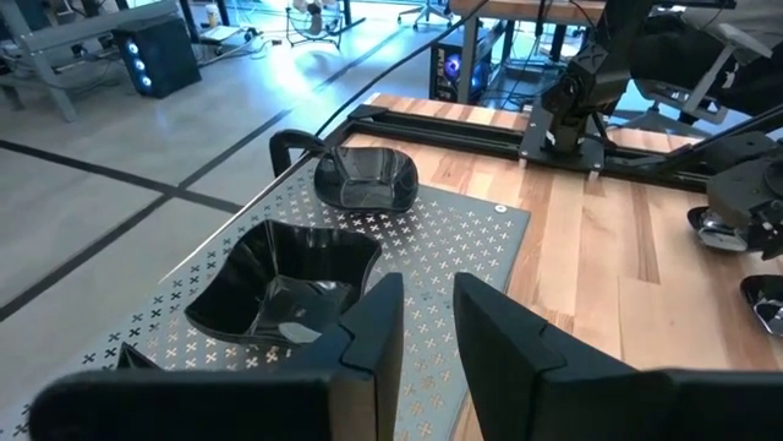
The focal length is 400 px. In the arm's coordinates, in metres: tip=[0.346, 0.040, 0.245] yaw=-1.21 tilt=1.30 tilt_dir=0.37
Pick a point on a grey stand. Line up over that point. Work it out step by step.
Grey stand: pixel (471, 239)
Spot straight below the gripper: below the image
Gap right in the image ≈ 0.042 m
Gap up in the image ≈ 0.159 m
Image right, in the arm's axes = (cos(yaw), sin(yaw)) = (cos(-1.21), sin(-1.21)) = (0.353, -0.936)
Image up, in the arm's axes = (-sin(yaw), cos(yaw)) = (0.936, 0.353)
Move = gap right × image right + gap up × image up = 0.042 × (0.353, -0.936) + 0.159 × (0.936, 0.353) = (0.164, 0.017) m
New position = tip + move = (0.346, 0.040) + (0.164, 0.017) = (0.510, 0.057) m
Distance to move = √(0.164² + 0.017²) = 0.165 m
Lined up already (within 0.02 m)? 0.165 ≥ 0.02, so no
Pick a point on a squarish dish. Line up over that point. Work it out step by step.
Squarish dish: pixel (288, 288)
Spot straight below the gripper: below the image
Gap right in the image ≈ -0.085 m
Gap up in the image ≈ 0.108 m
Image right, in the arm's axes = (cos(yaw), sin(yaw)) = (cos(-1.21), sin(-1.21)) = (0.353, -0.936)
Image up, in the arm's axes = (-sin(yaw), cos(yaw)) = (0.936, 0.353)
Move = gap right × image right + gap up × image up = -0.085 × (0.353, -0.936) + 0.108 × (0.936, 0.353) = (0.071, 0.118) m
New position = tip + move = (0.346, 0.040) + (0.071, 0.118) = (0.417, 0.158) m
Distance to move = √(0.071² + 0.118²) = 0.138 m
Lined up already (within 0.02 m)? 0.138 ≥ 0.02, so no
